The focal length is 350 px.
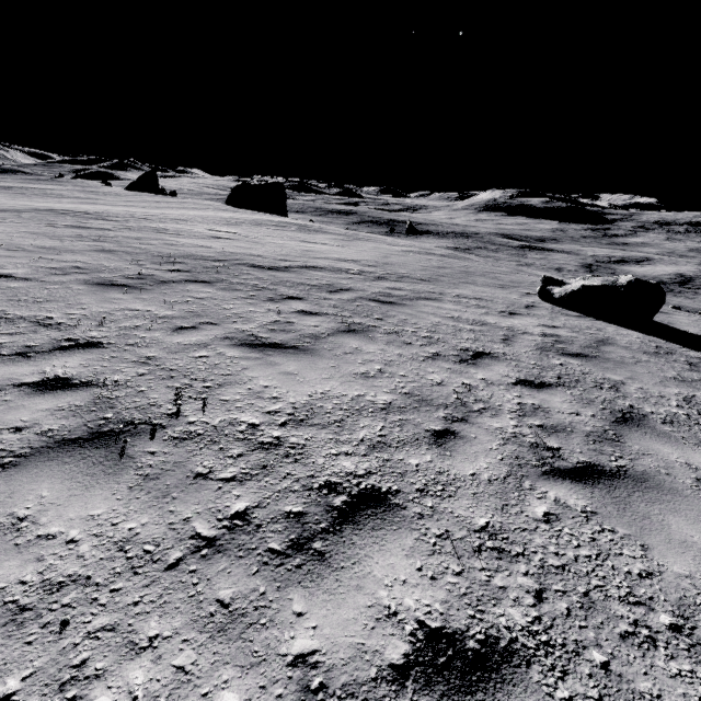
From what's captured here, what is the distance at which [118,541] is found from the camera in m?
2.11

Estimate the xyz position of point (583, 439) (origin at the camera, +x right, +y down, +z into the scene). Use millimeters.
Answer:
(2590, 993, 3900)

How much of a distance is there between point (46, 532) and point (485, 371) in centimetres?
509

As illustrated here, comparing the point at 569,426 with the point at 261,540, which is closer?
the point at 261,540

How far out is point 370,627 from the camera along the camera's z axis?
72.7 inches

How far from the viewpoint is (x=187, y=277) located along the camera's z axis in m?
8.20

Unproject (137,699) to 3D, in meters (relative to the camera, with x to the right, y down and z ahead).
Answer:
(-0.90, 1.47, 1.48)

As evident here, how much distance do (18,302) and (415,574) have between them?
6900 mm

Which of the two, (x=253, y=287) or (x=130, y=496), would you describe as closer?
(x=130, y=496)

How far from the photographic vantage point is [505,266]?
29500 mm

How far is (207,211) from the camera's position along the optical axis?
40.3 metres

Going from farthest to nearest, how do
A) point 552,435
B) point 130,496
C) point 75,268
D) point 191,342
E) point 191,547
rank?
point 75,268
point 191,342
point 552,435
point 130,496
point 191,547

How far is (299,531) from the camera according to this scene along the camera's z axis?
232 centimetres

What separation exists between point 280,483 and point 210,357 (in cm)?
246

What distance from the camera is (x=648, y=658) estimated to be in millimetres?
1889

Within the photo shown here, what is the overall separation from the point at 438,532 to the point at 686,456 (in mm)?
3406

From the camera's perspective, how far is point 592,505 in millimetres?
2938

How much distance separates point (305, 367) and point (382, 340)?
1.85m

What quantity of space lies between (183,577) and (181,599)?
0.40ft

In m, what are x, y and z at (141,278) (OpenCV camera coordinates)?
(-4.56, -1.57, 7.66)

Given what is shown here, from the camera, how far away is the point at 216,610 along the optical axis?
1.82 metres

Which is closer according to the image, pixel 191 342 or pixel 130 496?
pixel 130 496

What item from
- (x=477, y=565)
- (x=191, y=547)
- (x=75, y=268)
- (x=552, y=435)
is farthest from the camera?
(x=75, y=268)
